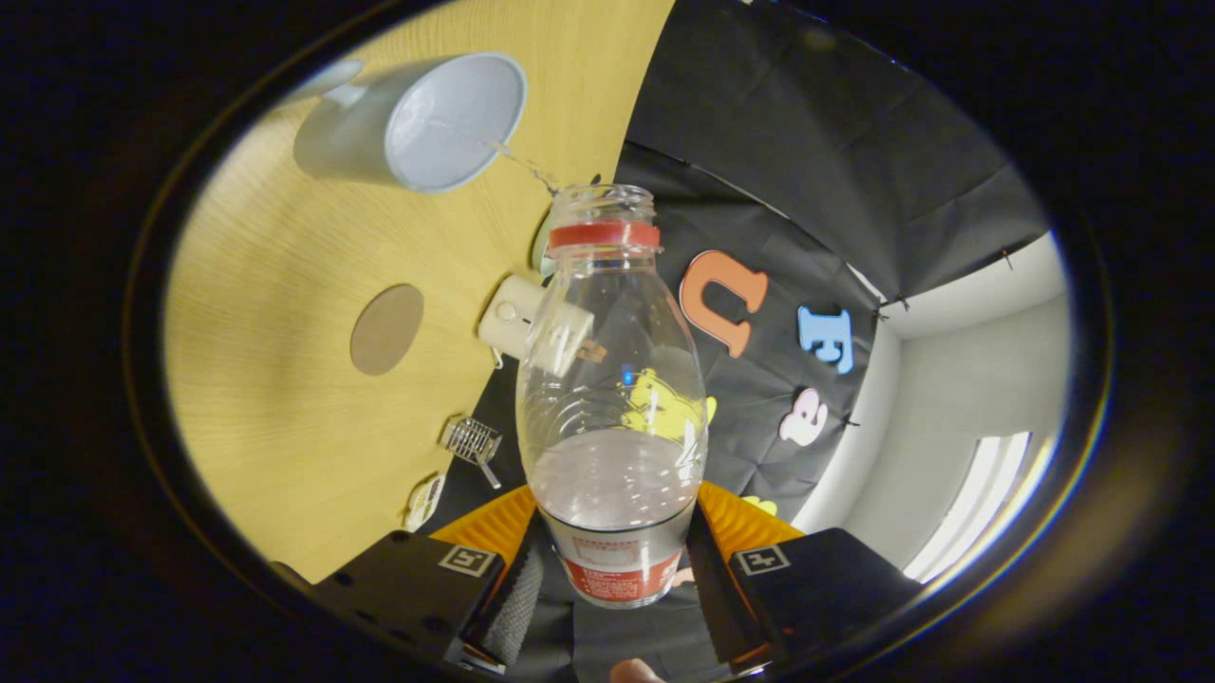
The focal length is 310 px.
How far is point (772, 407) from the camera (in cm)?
100.2
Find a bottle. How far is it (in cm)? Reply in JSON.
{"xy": [609, 390], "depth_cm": 8.4}
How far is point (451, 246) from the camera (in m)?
0.265
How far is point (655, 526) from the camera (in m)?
0.089
